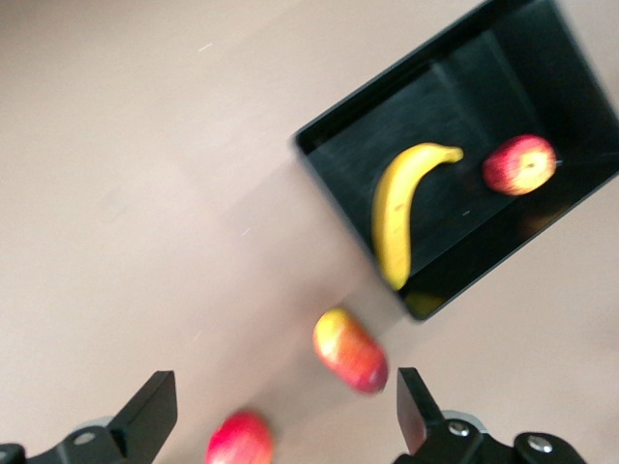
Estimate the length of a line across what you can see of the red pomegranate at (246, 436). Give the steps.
Real span ≈ 7.4 cm
Edges: (211, 436), (272, 436)
Span in pixels = 272 - 211 = 61 px
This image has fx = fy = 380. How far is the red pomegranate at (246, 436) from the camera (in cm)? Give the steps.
Depth = focal length · real span / span in pixels = 380 · 7.4 / 61 = 46.1 cm
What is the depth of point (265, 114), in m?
0.46
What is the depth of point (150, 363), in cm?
46.4
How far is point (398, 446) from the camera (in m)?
0.53
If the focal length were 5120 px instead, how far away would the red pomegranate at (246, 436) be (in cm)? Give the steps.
Depth = focal length · real span / span in pixels = 5120 · 7.4 / 61 = 621.1 cm
